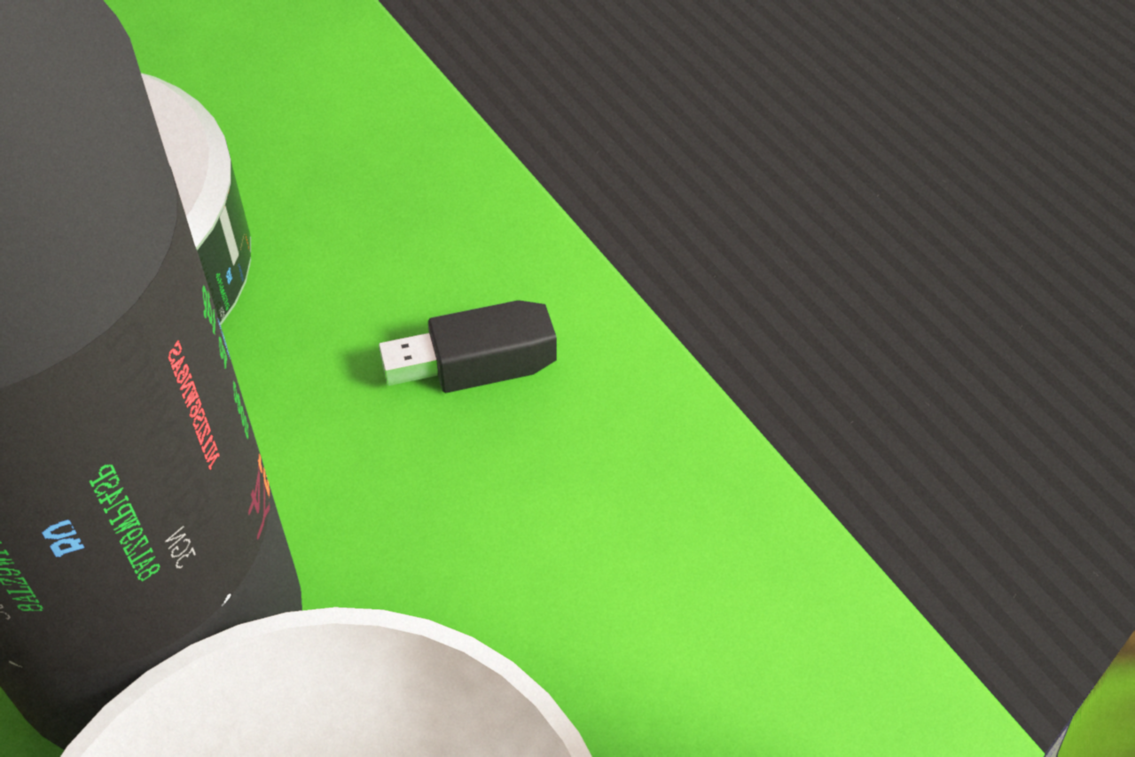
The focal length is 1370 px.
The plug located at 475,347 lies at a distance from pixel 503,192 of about 6 centimetres.
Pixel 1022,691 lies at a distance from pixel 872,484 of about 22 centimetres.
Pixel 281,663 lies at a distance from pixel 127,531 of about 5 centimetres.
